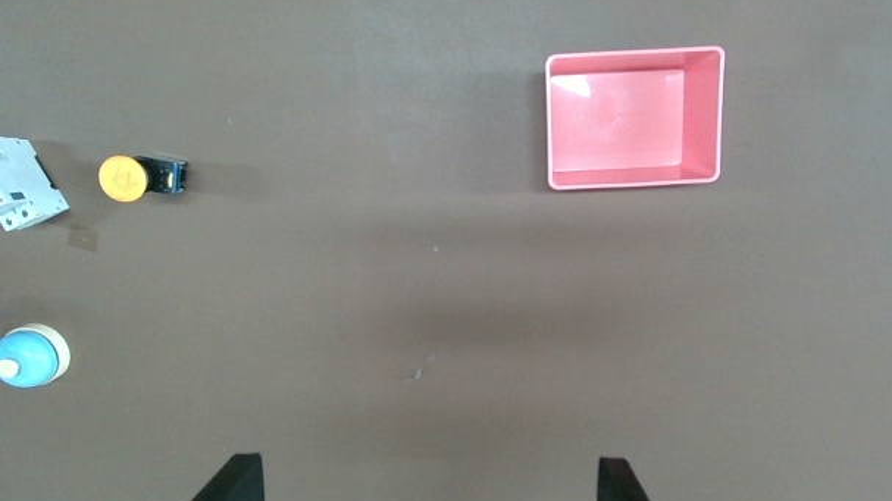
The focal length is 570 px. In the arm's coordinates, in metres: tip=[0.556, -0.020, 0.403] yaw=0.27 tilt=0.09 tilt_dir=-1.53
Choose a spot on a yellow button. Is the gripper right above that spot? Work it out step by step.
Yellow button: pixel (122, 175)
Going straight down, the gripper lands at: (467, 242)
Error right in the picture ≈ -0.288 m
Error up in the picture ≈ 0.073 m
Picture right, in the arm's axes = (cos(yaw), sin(yaw)) = (cos(0.27), sin(0.27)) = (0.964, 0.267)
Picture up, in the arm's axes = (-sin(yaw), cos(yaw)) = (-0.267, 0.964)
Move = error right × picture right + error up × picture up = -0.288 × (0.964, 0.267) + 0.073 × (-0.267, 0.964) = (-0.297, -0.007) m
Target = tip + move = (0.556, -0.020) + (-0.297, -0.007) = (0.259, -0.027) m
Length of the move = √((-0.297)² + (-0.007)²) = 0.297 m
Lined up (within 0.02 m)? 0.297 ≥ 0.02, so no
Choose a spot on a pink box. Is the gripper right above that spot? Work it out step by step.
Pink box: pixel (635, 115)
Going straight down, the gripper lands at: (467, 242)
Error right in the picture ≈ 0.160 m
Error up in the picture ≈ 0.121 m
Picture right, in the arm's axes = (cos(yaw), sin(yaw)) = (cos(0.27), sin(0.27)) = (0.964, 0.267)
Picture up, in the arm's axes = (-sin(yaw), cos(yaw)) = (-0.267, 0.964)
Move = error right × picture right + error up × picture up = 0.160 × (0.964, 0.267) + 0.121 × (-0.267, 0.964) = (0.122, 0.159) m
Target = tip + move = (0.556, -0.020) + (0.122, 0.159) = (0.678, 0.139) m
Length of the move = √(0.122² + 0.159²) = 0.200 m
Lined up (within 0.02 m)? 0.200 ≥ 0.02, so no
